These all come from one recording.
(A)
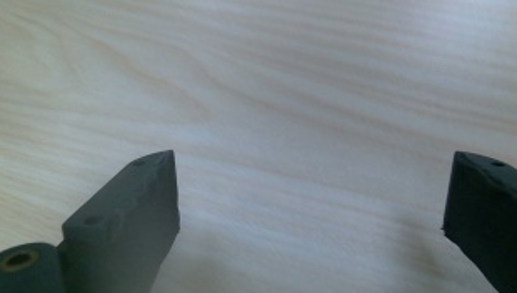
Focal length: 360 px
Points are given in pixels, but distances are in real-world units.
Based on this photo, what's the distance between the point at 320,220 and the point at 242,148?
~0.040 m

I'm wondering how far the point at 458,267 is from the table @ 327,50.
~0.098 m

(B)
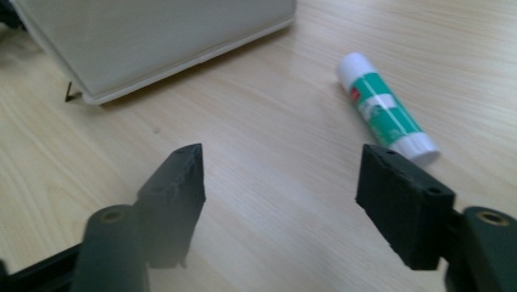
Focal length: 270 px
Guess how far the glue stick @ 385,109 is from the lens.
~0.171 m

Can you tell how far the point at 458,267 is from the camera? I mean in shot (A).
~0.112 m

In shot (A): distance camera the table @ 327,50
~0.156 m

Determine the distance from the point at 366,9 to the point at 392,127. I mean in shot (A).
~0.064 m

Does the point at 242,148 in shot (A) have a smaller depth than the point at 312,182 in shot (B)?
yes

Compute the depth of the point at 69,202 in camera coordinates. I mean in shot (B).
~0.181 m

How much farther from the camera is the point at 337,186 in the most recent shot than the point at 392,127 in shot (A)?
0.034 m

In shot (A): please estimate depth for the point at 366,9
~0.166 m

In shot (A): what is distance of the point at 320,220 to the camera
~0.123 m

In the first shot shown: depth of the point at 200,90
~0.151 m

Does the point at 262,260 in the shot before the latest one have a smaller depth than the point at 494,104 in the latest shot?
yes

